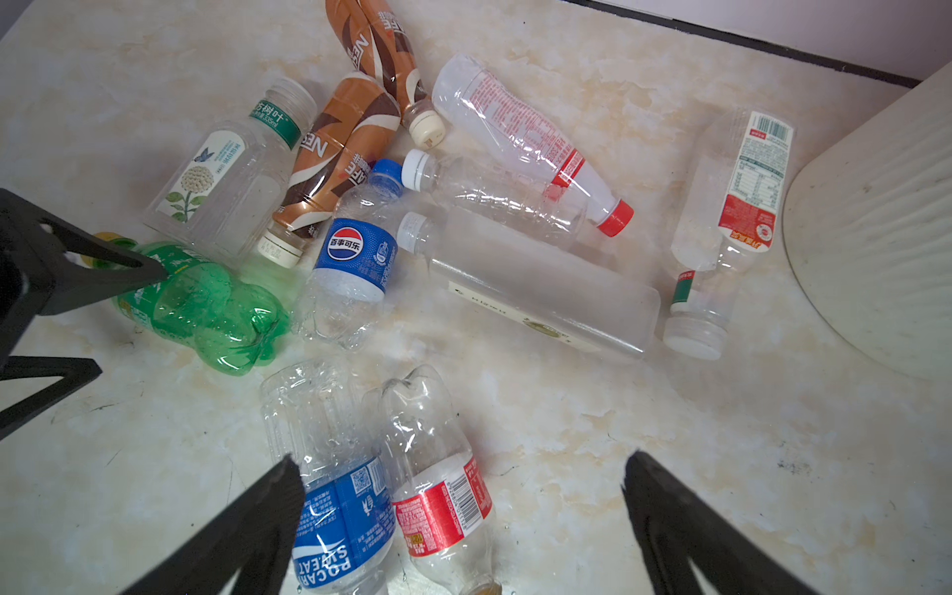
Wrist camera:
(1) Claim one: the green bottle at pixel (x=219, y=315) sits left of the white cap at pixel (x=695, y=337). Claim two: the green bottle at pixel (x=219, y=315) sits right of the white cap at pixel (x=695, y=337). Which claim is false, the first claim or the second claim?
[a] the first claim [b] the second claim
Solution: b
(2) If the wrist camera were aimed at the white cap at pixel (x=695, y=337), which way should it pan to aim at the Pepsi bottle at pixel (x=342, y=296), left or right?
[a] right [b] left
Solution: b
